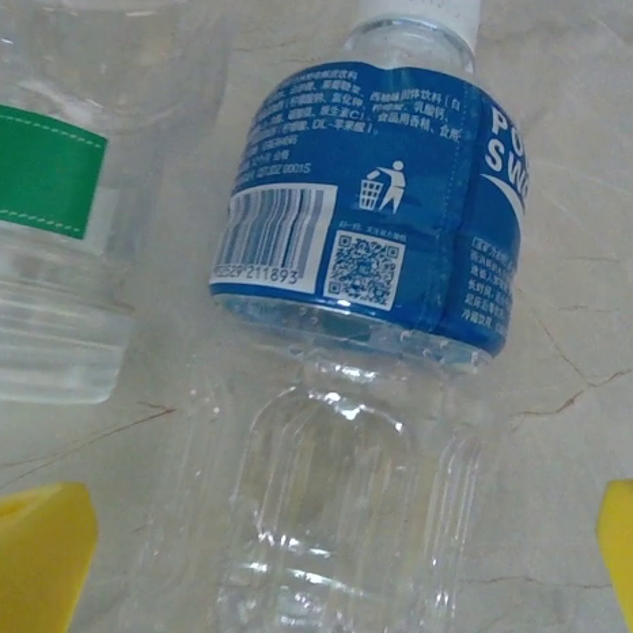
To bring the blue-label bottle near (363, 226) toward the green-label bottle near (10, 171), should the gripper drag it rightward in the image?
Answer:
no
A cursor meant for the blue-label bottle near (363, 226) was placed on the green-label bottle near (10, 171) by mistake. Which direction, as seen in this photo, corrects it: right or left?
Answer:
right
